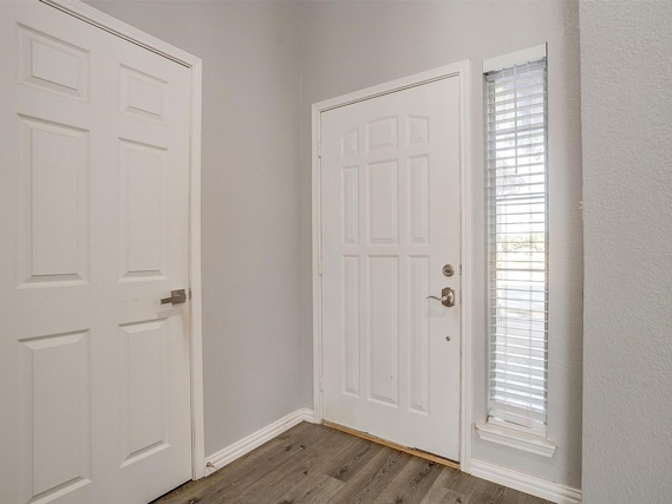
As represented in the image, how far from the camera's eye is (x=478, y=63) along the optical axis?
1804 millimetres

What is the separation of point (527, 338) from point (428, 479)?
872mm

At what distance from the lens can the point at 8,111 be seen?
133cm

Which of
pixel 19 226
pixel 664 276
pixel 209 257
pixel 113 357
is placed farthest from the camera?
pixel 209 257

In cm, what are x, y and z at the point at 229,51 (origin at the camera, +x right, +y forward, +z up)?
(-59, 205, 113)

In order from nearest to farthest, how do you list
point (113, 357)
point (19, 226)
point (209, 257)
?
1. point (19, 226)
2. point (113, 357)
3. point (209, 257)

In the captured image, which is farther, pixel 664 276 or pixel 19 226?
pixel 19 226

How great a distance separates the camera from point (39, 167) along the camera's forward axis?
1.39 meters

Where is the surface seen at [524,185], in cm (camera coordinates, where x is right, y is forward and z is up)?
(92, 171, 32)

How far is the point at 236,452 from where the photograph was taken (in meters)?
2.04

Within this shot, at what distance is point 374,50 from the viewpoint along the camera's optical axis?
2.17m

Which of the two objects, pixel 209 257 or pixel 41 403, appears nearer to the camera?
pixel 41 403

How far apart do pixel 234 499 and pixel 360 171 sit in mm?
1839

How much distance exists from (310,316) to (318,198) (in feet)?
2.63

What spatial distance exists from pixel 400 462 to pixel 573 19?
91.4 inches

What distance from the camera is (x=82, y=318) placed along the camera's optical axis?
151 cm

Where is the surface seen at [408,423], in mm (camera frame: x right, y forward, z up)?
(416, 2050, -981)

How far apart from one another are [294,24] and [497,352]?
95.5 inches

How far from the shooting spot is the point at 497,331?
1809 millimetres

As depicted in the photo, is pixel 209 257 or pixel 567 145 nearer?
pixel 567 145

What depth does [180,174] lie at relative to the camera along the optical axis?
1.83 meters

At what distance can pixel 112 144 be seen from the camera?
1.58 metres

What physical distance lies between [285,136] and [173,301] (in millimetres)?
1266
